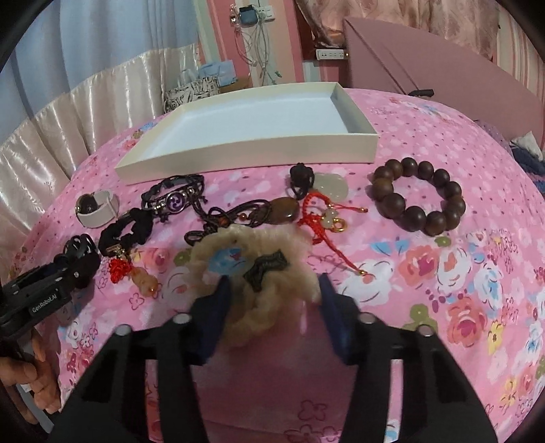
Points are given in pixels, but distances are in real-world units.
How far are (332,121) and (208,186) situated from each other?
19.6 centimetres

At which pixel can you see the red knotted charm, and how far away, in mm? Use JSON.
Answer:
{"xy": [119, 268], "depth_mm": 138}

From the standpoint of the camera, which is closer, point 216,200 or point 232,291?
point 232,291

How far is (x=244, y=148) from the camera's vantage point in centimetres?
19.4

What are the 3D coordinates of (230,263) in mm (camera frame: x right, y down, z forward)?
(-29, 27, 139)

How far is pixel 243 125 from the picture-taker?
29.4 cm

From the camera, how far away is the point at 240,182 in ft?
0.66

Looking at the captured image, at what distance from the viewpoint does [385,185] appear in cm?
15.1

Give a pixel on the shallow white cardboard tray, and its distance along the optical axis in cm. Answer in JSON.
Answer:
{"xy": [245, 150], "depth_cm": 19.6}

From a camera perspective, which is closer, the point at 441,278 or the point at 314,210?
the point at 441,278

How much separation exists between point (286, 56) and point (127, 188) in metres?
1.04

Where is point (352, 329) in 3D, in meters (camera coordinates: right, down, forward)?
(0.031, 0.041, 0.070)

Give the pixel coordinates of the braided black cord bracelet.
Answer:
(174, 196)

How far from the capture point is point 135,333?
0.07m

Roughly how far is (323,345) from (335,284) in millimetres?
38

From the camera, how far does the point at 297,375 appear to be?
0.09 metres

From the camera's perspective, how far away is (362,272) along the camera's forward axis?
12.1 centimetres

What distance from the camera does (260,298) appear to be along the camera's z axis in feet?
0.34

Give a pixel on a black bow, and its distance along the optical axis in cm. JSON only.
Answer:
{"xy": [255, 273], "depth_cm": 11.3}

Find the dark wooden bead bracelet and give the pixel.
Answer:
[417, 196]

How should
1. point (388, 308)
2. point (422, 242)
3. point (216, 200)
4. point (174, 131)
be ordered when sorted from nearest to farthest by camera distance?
point (388, 308) → point (422, 242) → point (216, 200) → point (174, 131)

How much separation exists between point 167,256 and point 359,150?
0.20 m
